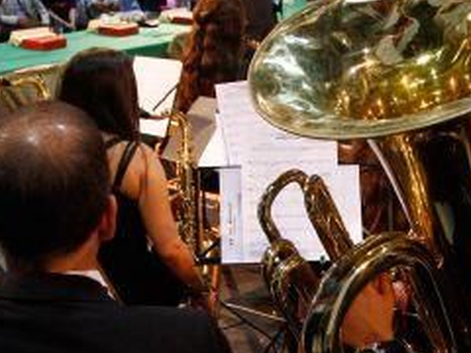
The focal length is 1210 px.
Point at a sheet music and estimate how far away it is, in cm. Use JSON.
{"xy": [265, 136], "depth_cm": 282.4}
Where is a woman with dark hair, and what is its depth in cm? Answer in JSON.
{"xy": [132, 187], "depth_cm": 281.4}
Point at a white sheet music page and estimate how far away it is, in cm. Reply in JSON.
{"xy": [295, 210], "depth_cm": 282.9}
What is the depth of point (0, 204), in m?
1.934
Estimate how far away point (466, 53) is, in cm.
250.8
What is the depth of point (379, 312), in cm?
221.3
